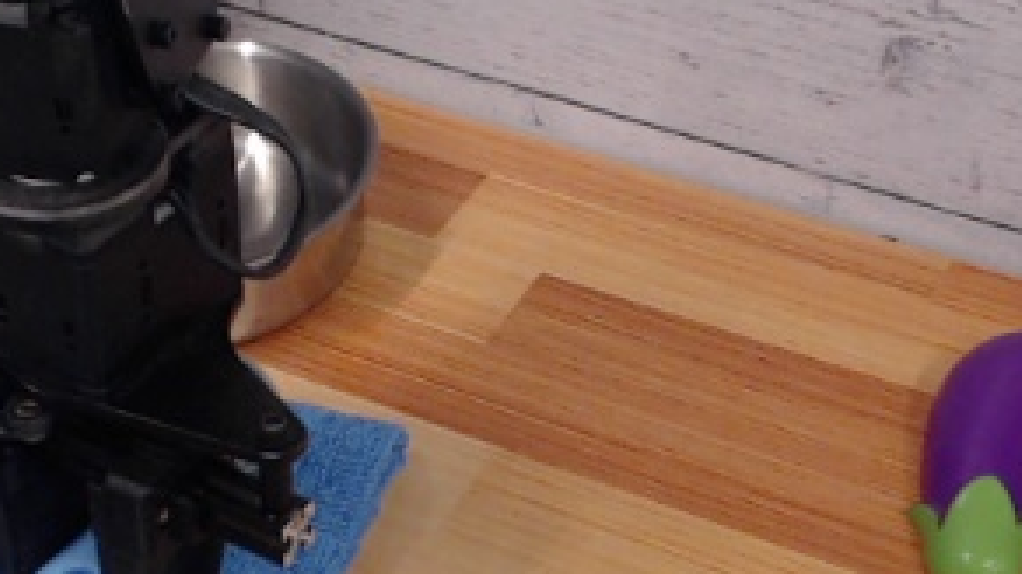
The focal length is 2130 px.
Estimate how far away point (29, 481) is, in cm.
44.3
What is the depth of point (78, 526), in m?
0.46
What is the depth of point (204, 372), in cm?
40.9
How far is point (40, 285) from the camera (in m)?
0.39
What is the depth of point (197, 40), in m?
0.38
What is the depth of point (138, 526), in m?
0.41
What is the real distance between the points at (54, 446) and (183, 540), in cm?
3.4
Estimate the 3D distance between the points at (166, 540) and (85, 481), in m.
0.05
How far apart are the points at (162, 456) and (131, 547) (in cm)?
2.0
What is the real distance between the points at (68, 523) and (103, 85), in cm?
12.5
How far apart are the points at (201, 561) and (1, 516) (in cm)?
4.2
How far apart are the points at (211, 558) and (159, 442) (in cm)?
4.3
